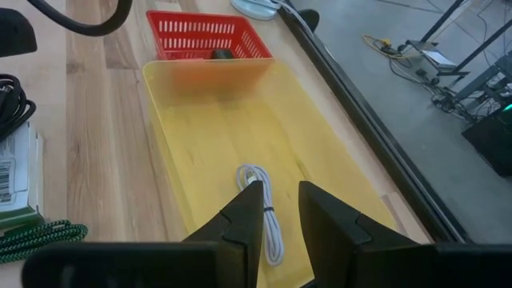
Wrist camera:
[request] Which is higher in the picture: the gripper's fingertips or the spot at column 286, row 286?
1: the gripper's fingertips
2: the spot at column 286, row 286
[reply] 1
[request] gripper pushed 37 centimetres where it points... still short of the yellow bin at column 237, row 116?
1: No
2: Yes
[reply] 1
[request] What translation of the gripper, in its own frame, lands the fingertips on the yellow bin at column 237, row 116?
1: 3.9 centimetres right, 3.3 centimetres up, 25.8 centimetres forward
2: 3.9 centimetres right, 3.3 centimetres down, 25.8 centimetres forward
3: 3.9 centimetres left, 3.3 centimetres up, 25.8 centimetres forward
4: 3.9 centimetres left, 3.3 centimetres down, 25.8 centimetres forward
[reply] 4
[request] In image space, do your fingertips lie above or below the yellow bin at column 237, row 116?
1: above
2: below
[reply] 2
